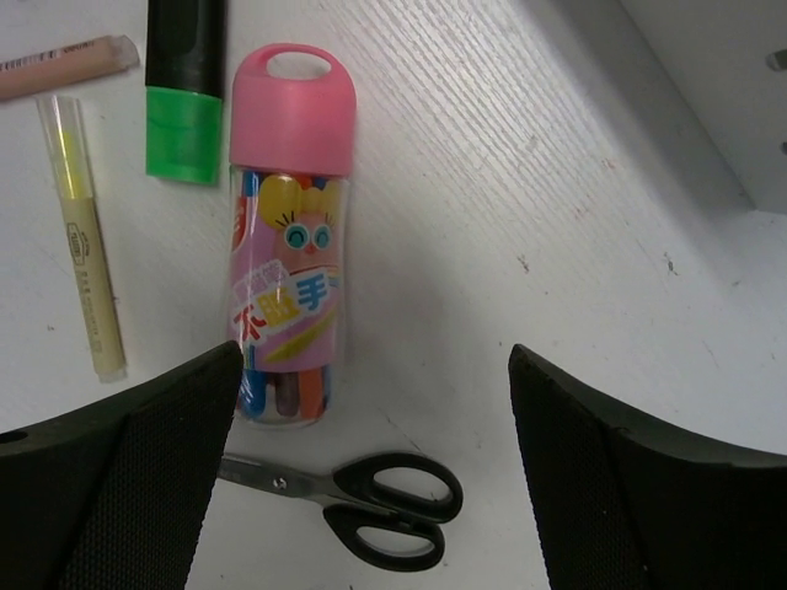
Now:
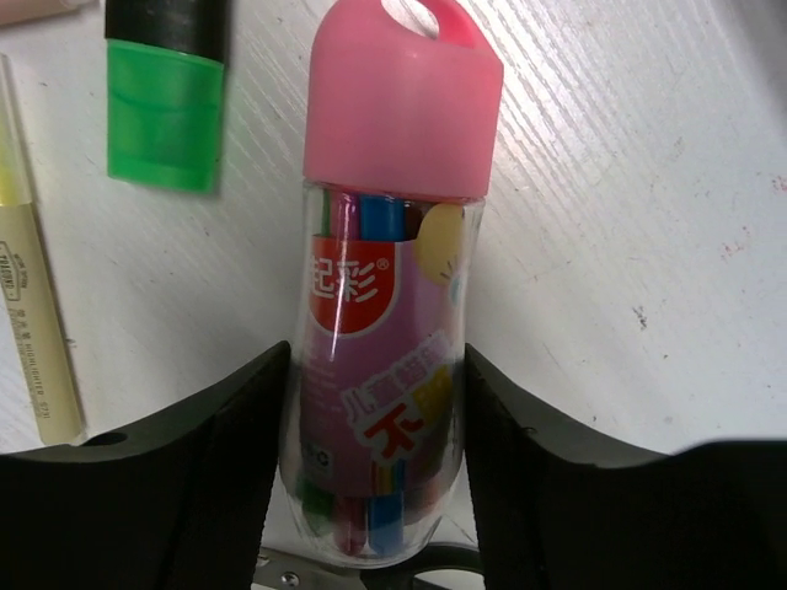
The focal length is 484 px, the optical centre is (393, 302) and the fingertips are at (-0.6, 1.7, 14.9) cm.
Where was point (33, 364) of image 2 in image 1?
[91, 312]
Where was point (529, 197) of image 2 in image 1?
[433, 179]
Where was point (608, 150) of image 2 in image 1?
[484, 145]
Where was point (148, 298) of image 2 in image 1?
[170, 263]
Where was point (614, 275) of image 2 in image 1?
[500, 233]
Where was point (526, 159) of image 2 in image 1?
[429, 152]
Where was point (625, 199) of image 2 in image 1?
[501, 178]
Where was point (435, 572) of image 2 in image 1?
[390, 470]
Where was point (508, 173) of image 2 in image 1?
[417, 163]
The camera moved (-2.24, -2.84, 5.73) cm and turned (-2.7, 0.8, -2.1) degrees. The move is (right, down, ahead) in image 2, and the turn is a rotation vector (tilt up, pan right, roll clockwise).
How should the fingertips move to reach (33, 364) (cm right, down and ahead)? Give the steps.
Same point in image 1: (91, 312)
Lens distortion: small
Corrected for the turn = (91, 312) rotated by (2.7, -0.8, 2.1) degrees = (82, 278)
Shift in y = 278 - 364 = -86 px
Pixels from centre = 278 - 302 = -24 px
Depth = (focal length * move down - pixels from centre * move ahead) / shift = (484 * (-2.84) - (-24) * 5.73) / (-86) = (-1374.56 - (-137.52)) / (-86) = -1237.04 / (-86) = 14.4 cm
Right of the camera ~ -10.9 cm
Down from the camera ~ 1.9 cm
From the fingertips = (right, down, depth) - fingertips = (-10.9, 1.9, 14.4) - (-0.6, 1.7, 14.9) = (-10.3, 0.2, -0.5) cm
If I closed now, would that point be between the fingertips? no
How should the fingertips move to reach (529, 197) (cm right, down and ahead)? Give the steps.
Same point in image 1: (433, 179)
Lens distortion: small
Corrected for the turn = (433, 179) rotated by (2.7, -0.8, 2.1) degrees = (432, 156)
Shift in x = 432 - 529 = -97 px
Pixels from centre = 432 - 393 = 39 px
Depth = (focal length * move right - pixels from centre * move ahead) / shift = (484 * (-2.24) - 39 * 5.73) / (-97) = (-1084.16 - 223.47) / (-97) = -1307.63 / (-97) = 13.5 cm
Right of the camera = (x - centre x) * depth / focal length = (529 - 393) * 13.5 / 484 = 3.8 cm
Down from the camera = (y - centre y) * depth / focal length = (197 - 302) * 13.5 / 484 = -2.9 cm
From the fingertips = (right, down, depth) - fingertips = (3.8, -2.9, 13.5) - (-0.6, 1.7, 14.9) = (4.4, -4.6, -1.4) cm
If I closed now, would that point be between the fingertips? no
